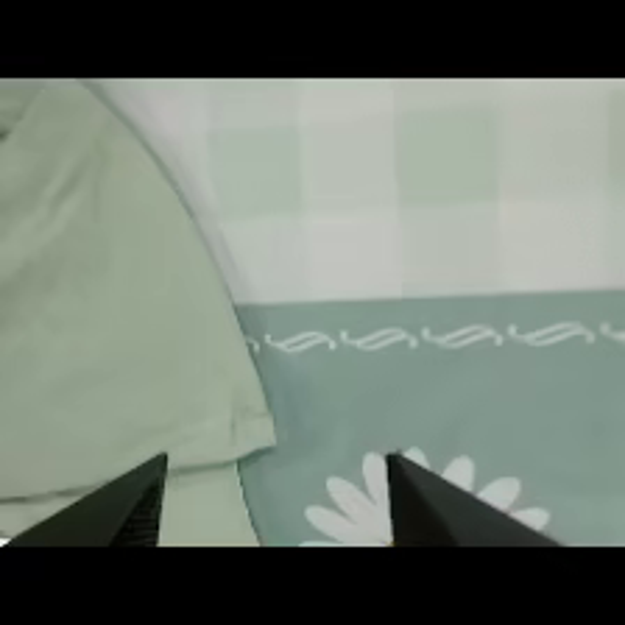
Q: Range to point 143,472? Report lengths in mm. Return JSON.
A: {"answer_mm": 176}
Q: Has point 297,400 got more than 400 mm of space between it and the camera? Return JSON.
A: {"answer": false}
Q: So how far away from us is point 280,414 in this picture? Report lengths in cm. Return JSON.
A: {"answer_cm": 30.1}
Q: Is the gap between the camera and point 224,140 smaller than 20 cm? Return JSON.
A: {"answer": false}
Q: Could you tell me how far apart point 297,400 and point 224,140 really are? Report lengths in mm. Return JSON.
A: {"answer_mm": 120}
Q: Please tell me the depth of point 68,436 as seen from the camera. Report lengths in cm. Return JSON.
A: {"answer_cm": 33.2}
